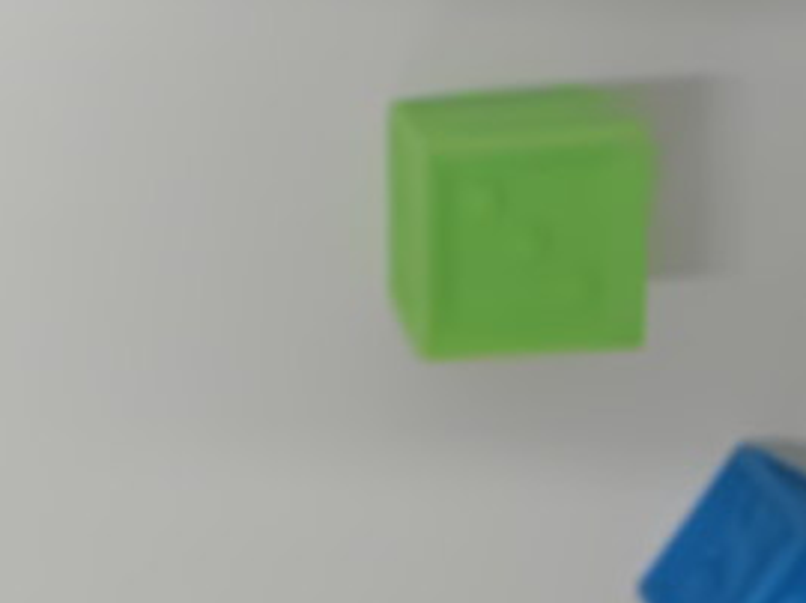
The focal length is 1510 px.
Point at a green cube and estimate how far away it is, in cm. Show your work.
Location: (520, 189)
Edges: (392, 222), (646, 222)
Size in the image = 646 - 392 = 254 px
True size ≈ 6.2 cm
Distance = focal length · true size / size in the image = 1510 · 6.2 / 254 = 36.9 cm
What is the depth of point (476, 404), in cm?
43.0
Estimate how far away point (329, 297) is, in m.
0.418
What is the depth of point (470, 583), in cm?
44.8
